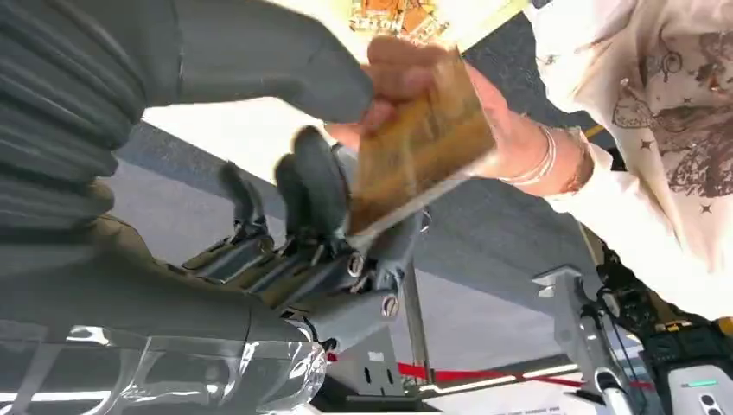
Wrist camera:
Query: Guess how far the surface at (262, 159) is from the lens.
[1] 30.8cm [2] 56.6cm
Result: [2]
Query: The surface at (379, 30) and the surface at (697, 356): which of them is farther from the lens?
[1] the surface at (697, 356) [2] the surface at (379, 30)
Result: [1]
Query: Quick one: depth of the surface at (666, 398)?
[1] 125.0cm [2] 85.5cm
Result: [1]
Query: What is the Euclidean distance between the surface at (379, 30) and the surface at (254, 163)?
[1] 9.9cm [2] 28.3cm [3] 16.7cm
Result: [2]
